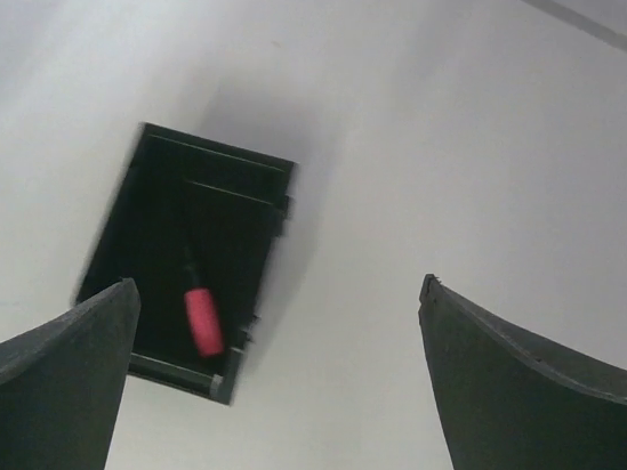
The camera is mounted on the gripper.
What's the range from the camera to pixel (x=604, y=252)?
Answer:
Approximately 0.439 m.
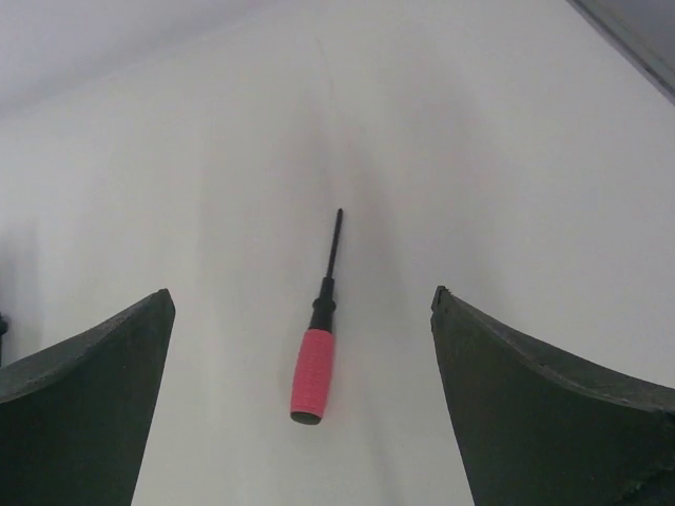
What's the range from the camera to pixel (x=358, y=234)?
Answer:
Approximately 0.317 m.
